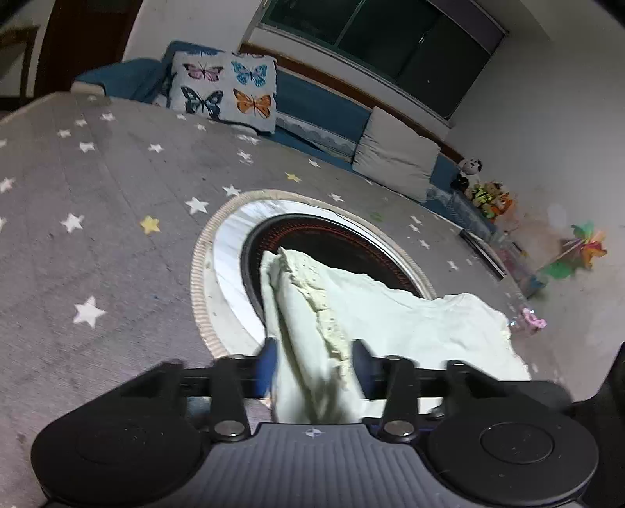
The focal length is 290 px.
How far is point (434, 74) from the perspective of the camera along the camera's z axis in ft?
7.083

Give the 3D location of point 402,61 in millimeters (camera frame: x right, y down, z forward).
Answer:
(810, -1970, 2073)

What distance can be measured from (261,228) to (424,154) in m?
1.843

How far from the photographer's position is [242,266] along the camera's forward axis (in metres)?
0.257

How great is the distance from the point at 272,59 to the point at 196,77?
46.0cm

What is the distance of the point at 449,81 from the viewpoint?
7.241 ft

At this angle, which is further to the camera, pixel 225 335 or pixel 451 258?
pixel 451 258

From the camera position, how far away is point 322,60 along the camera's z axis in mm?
1904

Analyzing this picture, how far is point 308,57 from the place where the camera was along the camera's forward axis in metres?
1.872

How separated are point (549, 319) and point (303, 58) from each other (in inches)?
101.46

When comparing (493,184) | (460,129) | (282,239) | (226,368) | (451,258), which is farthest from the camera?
(460,129)

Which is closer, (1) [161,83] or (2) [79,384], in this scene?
(2) [79,384]

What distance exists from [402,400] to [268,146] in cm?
49.8

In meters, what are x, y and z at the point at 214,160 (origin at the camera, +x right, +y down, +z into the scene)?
(-0.139, -0.157, 0.363)

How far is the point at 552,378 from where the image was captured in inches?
16.07

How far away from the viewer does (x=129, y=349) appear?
0.152 m

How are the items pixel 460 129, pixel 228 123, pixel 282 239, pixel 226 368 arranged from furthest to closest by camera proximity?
pixel 460 129 → pixel 228 123 → pixel 282 239 → pixel 226 368

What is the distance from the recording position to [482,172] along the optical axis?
202.4cm

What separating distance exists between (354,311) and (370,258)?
12.6cm

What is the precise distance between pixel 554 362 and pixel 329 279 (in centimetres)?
59.2

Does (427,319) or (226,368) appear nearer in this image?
(226,368)

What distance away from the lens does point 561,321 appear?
4.065ft

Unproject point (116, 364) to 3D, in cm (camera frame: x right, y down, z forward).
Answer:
(-12.1, 5.5, 14.0)
